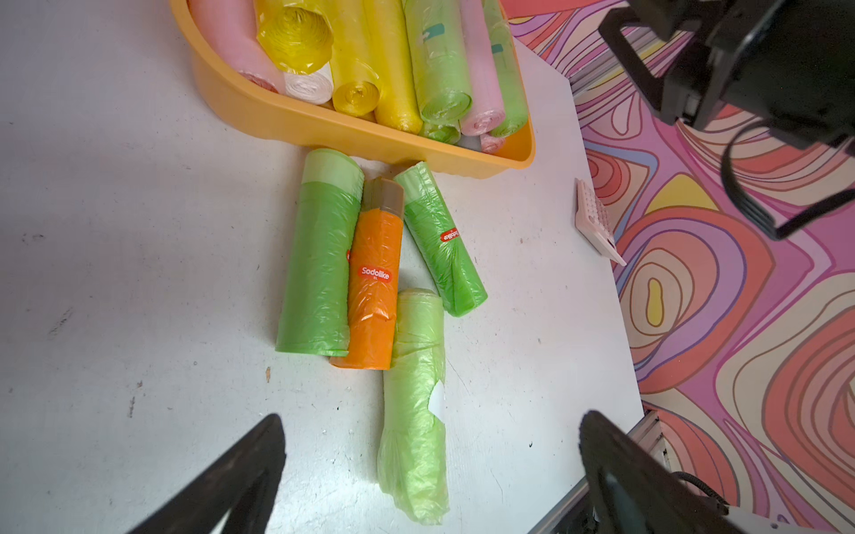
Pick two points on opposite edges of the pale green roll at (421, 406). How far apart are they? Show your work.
Physical span ≈ 4.6 cm
Edges: (384, 407), (442, 406)
Apparent span = √((442 − 384)² + (407 − 406)²) = 58 px
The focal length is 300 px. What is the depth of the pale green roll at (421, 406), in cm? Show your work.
Distance = focal length × physical span / apparent span = 300 × 4.6 / 58 = 23.8 cm
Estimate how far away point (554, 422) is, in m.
0.40
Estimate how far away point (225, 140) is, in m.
0.22
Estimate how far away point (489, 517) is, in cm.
30.4
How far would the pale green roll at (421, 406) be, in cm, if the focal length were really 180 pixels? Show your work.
Distance = focal length × physical span / apparent span = 180 × 4.6 / 58 = 14.3 cm
